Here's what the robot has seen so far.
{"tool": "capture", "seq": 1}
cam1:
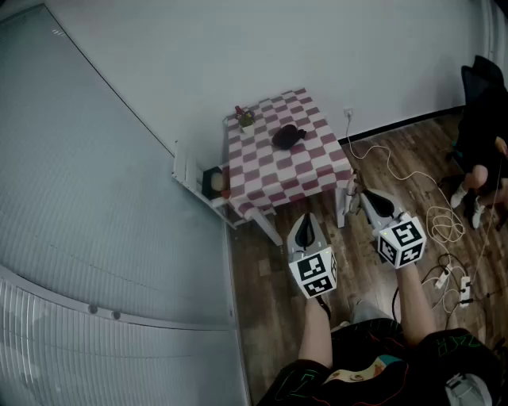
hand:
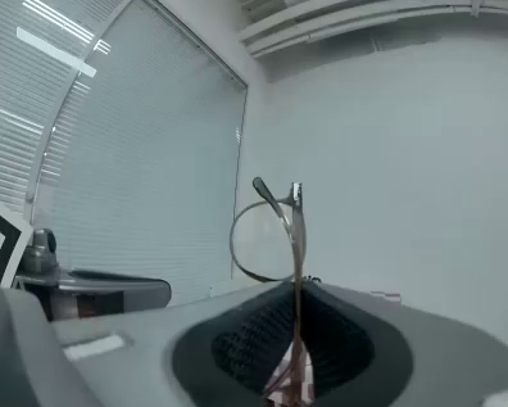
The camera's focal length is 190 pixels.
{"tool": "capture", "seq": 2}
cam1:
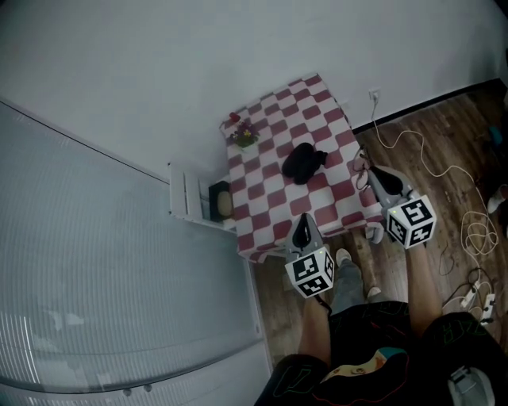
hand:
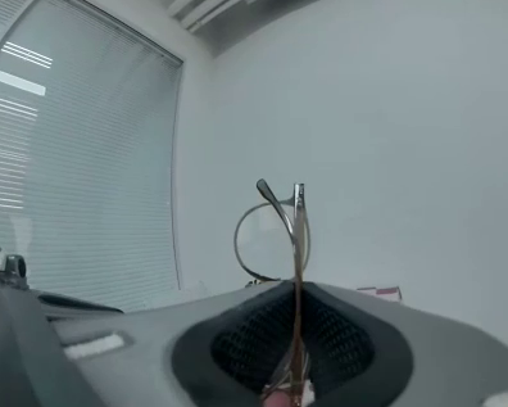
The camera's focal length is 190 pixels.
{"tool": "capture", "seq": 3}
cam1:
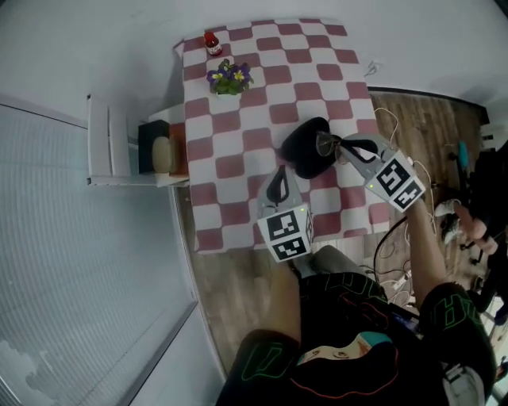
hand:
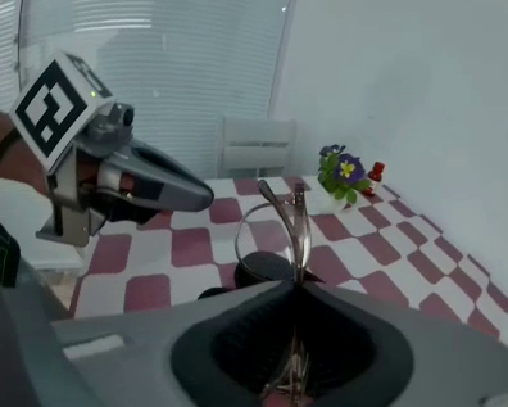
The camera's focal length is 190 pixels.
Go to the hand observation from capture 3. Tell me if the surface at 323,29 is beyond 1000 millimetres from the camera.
no

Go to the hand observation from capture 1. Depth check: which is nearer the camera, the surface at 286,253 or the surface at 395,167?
the surface at 395,167

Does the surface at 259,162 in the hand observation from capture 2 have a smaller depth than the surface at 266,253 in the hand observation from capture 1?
yes

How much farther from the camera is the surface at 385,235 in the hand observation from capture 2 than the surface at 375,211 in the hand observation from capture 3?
232 millimetres

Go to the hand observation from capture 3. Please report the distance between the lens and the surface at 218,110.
771 millimetres

